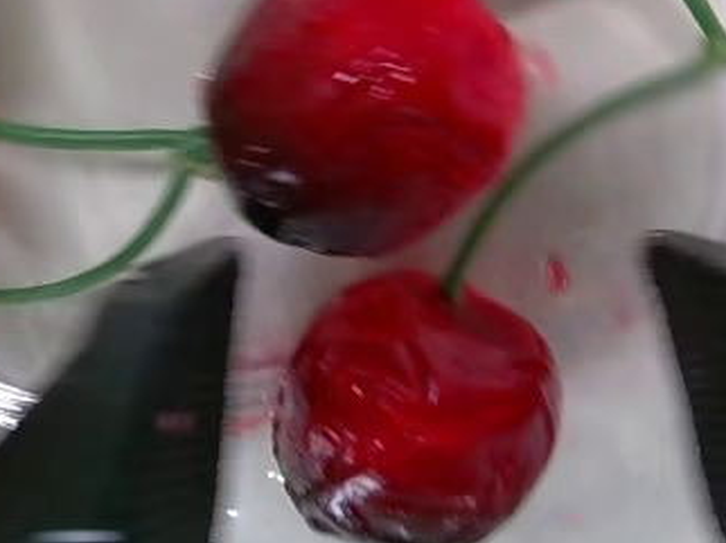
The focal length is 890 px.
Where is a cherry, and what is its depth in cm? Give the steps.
Position in the image: (415, 424)
Endpoints: (286, 377), (551, 452)
Size in the image = sqrt((551 - 286)^2 + (452 - 377)^2) = 275 px
Real size ≈ 3.2 cm
Depth = focal length * real size / size in the image = 890 * 3.2 / 275 = 10.4 cm
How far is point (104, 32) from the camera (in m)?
0.102
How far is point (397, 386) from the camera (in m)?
0.097
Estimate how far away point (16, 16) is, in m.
0.101
